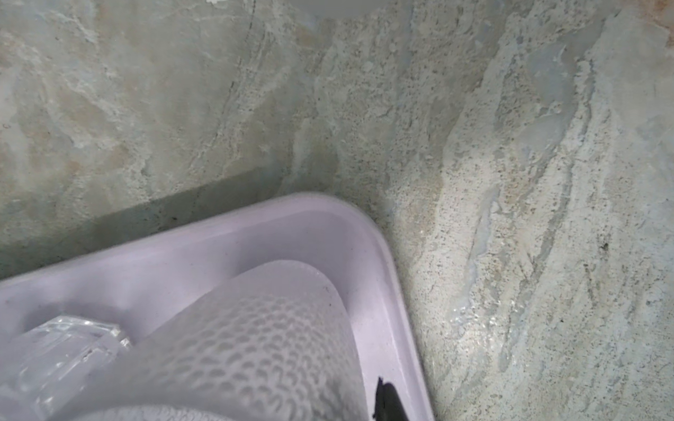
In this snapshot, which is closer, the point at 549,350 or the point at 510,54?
the point at 510,54

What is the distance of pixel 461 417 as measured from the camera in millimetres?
171

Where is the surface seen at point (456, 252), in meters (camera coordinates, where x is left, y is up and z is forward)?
(-0.053, -0.017, 0.155)

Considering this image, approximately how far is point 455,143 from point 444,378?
4.02 inches

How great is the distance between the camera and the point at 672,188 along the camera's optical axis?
14.4 cm

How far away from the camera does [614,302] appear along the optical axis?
0.509 feet

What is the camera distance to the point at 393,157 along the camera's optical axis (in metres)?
0.149

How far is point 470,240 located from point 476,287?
21 millimetres

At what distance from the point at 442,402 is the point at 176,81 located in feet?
0.589

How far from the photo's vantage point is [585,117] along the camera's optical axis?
0.141 m

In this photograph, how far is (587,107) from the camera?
0.140 m

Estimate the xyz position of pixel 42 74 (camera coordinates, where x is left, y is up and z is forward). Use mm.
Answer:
(122, 53, 153)

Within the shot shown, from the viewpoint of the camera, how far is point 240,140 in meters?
0.153

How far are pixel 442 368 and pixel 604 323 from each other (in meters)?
0.075

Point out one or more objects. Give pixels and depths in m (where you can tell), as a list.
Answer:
- frosted glass (217, 370)
- tray (306, 207): 0.151 m

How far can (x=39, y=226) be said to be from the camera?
0.167 meters

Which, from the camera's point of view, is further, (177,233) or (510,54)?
(177,233)
